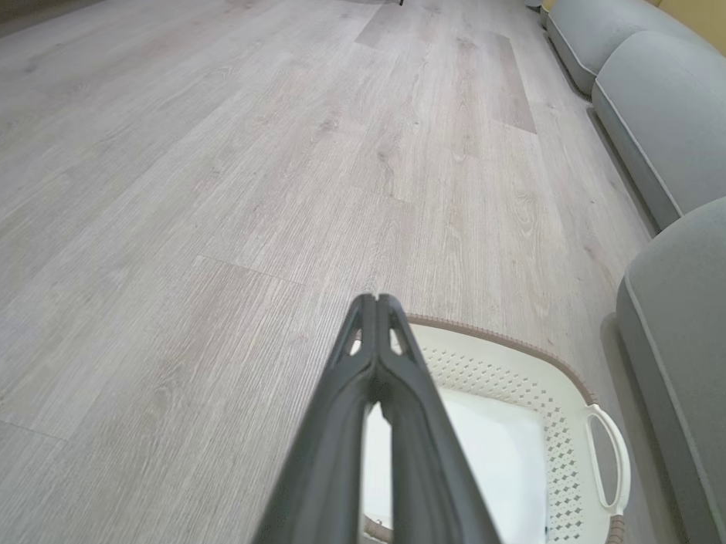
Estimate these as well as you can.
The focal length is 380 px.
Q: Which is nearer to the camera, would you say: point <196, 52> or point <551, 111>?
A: point <196, 52>
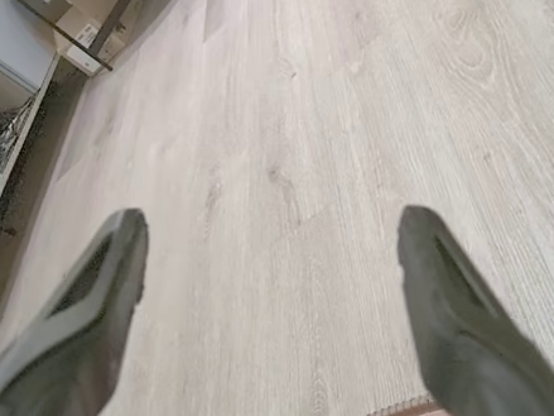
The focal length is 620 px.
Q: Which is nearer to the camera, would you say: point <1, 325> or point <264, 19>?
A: point <264, 19>
